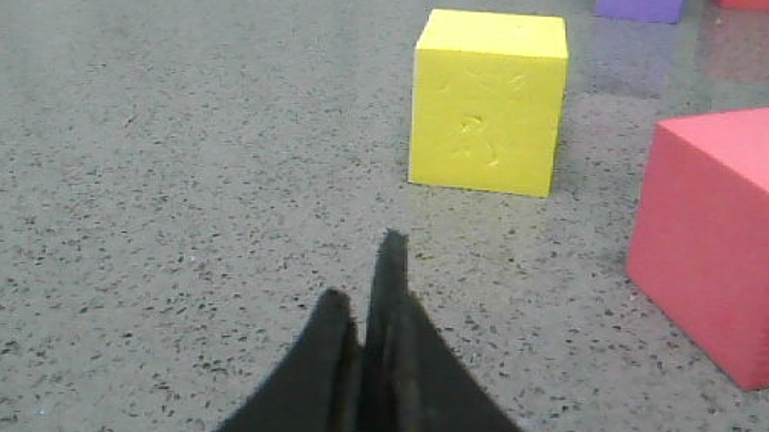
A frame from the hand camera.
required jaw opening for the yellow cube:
6.0 cm.
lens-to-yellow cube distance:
29.7 cm.
